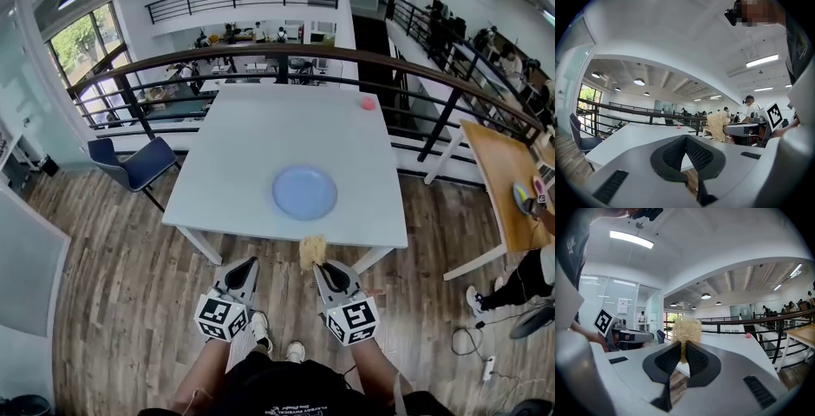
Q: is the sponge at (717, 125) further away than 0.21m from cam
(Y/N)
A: N.
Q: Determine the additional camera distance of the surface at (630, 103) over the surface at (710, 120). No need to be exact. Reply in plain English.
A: About 4.8m further away.
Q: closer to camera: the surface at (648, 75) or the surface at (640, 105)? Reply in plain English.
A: I'd say the surface at (648, 75).
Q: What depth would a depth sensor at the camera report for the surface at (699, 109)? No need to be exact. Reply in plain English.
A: Approximately 7.1m.
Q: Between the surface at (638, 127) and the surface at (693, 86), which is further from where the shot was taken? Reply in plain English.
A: I'd go with the surface at (693, 86).
